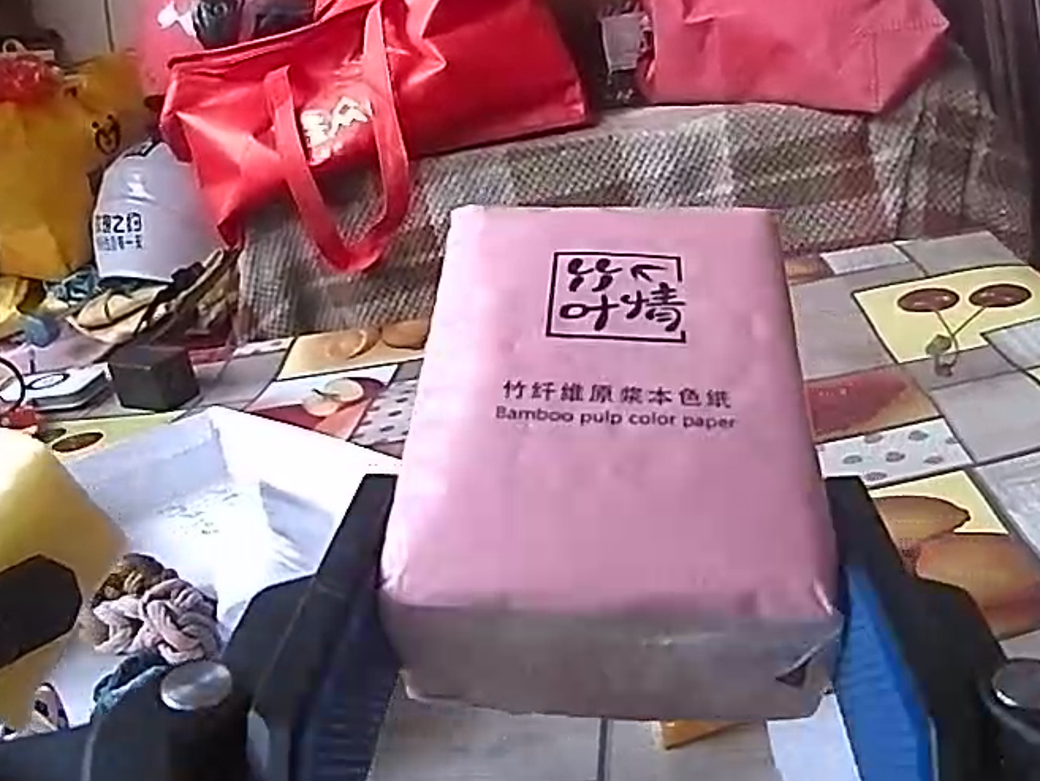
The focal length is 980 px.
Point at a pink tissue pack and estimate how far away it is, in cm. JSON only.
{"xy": [610, 533], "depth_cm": 9.8}
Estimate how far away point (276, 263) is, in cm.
92.0
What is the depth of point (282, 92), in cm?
88.2
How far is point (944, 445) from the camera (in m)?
0.418
